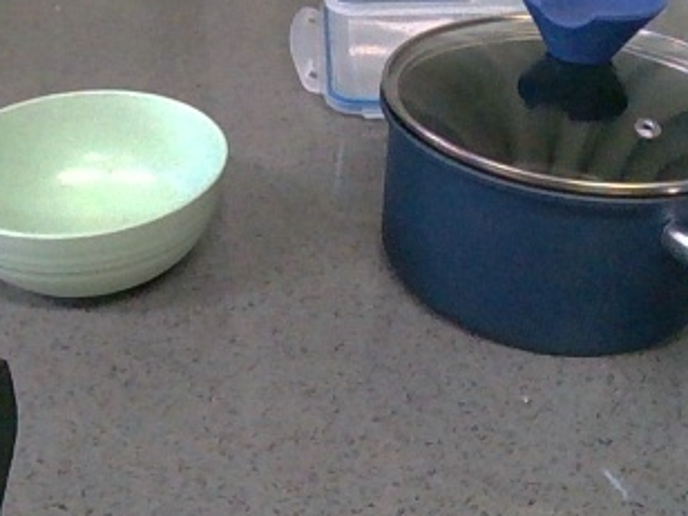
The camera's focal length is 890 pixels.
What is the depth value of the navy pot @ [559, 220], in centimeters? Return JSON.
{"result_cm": 34.8}
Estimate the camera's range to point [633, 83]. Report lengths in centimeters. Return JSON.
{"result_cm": 40.0}
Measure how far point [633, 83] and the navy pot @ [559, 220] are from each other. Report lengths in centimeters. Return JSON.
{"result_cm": 9.4}
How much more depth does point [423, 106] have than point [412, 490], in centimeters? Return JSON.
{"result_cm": 5.2}
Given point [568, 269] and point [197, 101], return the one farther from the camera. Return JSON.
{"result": "point [197, 101]"}
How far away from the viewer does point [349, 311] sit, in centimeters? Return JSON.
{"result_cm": 41.3}
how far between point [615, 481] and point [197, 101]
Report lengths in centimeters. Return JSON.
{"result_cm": 36.8}
